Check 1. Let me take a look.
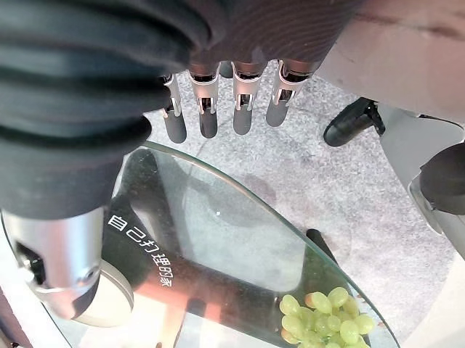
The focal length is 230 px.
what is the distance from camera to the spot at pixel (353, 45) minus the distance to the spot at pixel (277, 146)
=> Something like -552mm.
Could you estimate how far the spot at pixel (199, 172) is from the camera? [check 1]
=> Close to 256mm.
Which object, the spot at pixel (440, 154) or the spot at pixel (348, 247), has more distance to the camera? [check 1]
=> Looks like the spot at pixel (348, 247).
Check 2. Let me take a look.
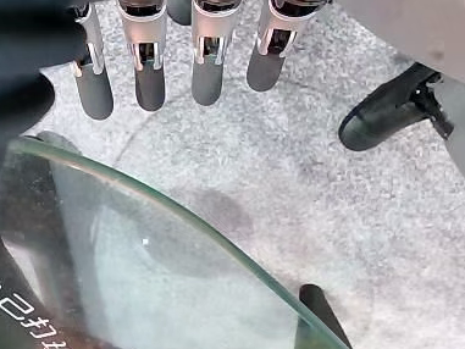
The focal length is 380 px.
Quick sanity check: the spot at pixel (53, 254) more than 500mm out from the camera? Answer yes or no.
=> no
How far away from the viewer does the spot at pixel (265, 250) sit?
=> Depth: 762mm.
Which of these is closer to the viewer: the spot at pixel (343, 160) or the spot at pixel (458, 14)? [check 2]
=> The closer one is the spot at pixel (458, 14).
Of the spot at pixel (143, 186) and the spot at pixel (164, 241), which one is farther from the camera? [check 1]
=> The spot at pixel (164, 241), by depth.
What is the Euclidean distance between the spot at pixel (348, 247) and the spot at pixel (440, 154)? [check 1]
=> That's roughly 638mm.
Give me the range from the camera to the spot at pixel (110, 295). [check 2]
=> 272mm or so.
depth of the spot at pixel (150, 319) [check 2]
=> The spot at pixel (150, 319) sits about 288mm away.
